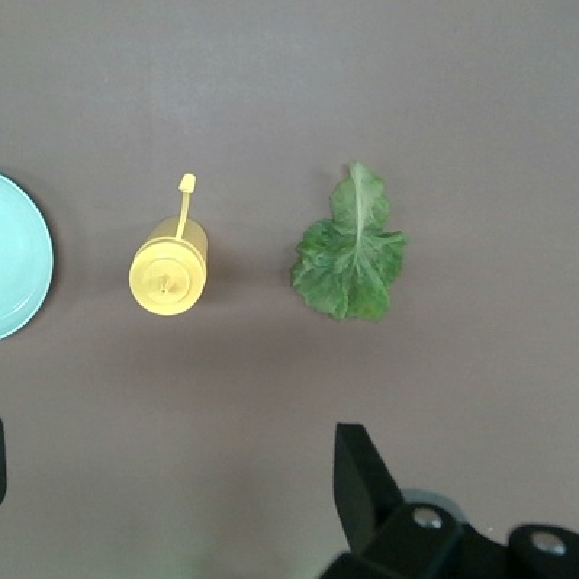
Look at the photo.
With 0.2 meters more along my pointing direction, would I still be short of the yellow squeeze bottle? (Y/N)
Y
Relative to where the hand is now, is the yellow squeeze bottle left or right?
It's left for the yellow squeeze bottle.
